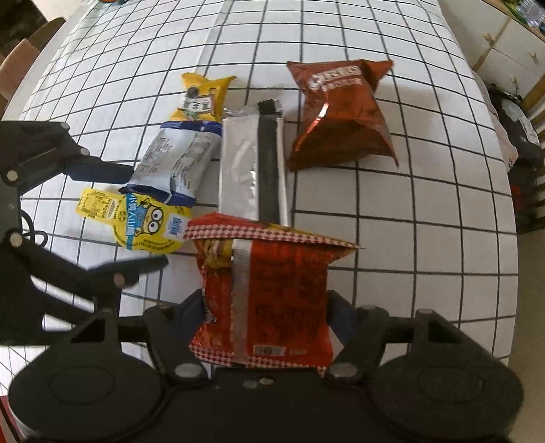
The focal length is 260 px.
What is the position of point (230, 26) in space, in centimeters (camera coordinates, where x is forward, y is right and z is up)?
(25.0, -4.9, 23.6)

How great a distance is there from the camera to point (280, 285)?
125 millimetres

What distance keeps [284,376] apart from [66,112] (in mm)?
371

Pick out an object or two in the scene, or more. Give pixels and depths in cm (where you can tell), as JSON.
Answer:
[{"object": "cabinet", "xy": [512, 52]}, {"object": "red noodle bag", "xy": [268, 286], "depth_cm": 12.5}]

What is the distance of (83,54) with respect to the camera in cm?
27.3

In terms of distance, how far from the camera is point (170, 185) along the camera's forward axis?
173 millimetres

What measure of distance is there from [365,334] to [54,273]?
13.0cm

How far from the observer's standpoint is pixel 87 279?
103 millimetres

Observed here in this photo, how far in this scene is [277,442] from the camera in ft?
0.114

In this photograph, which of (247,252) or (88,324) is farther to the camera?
(247,252)

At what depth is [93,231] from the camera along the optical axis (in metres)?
0.196

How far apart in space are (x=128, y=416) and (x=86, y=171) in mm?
163

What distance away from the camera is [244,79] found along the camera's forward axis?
0.735ft

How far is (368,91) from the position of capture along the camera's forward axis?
0.159 meters

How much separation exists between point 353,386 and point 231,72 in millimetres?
263

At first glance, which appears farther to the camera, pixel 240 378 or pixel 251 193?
pixel 251 193

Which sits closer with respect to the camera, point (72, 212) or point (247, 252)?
point (247, 252)

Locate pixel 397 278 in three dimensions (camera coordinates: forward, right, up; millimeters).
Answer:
(172, 91, -40)
